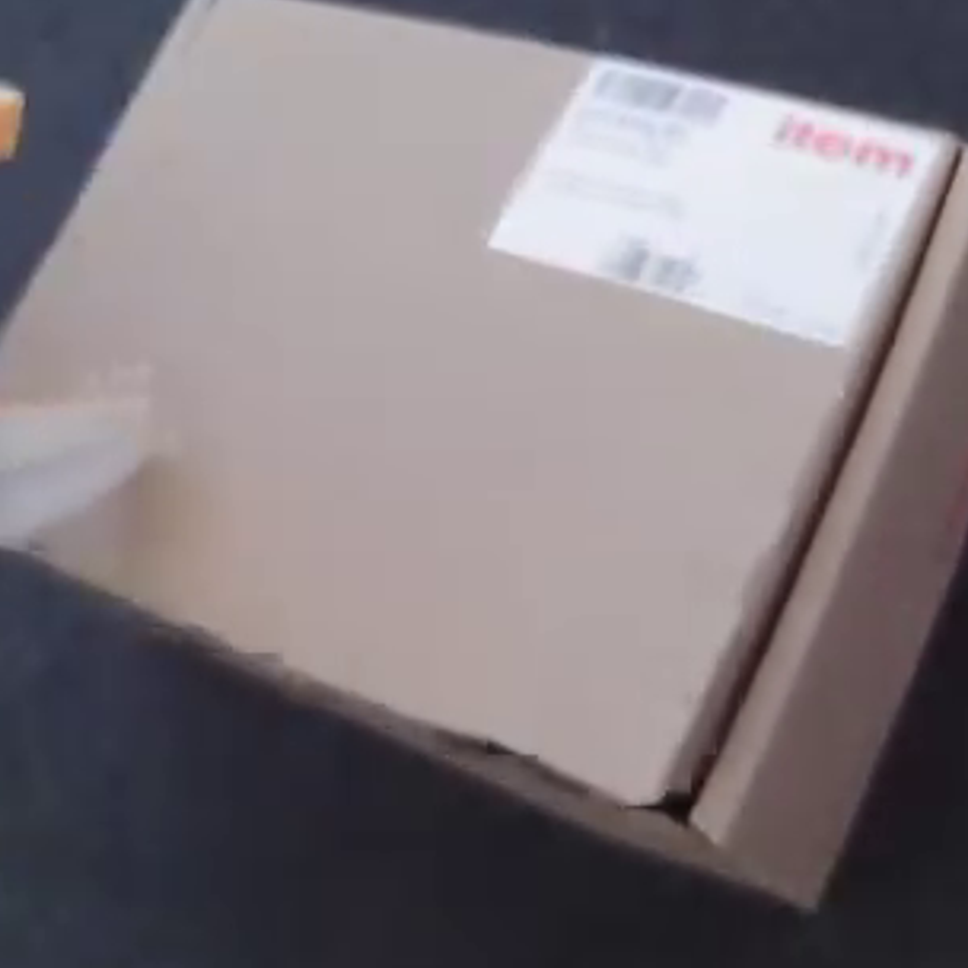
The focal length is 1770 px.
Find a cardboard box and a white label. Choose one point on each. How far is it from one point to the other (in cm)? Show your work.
Cardboard box: at (584, 383), depth ~ 29.0 cm
White label: at (746, 205), depth ~ 29.4 cm
Gap in the image plane ~ 4.1 cm
Depth gap = 29.4 - 29.0 = 0.4 cm
Straight-line distance = sqrt(gap in the image plane**2 + depth gap**2) = sqrt(4.1**2 + 0.4**2) = 4.1 cm
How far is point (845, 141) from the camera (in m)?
0.294
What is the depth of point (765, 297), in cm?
28.6
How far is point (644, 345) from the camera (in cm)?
28.9
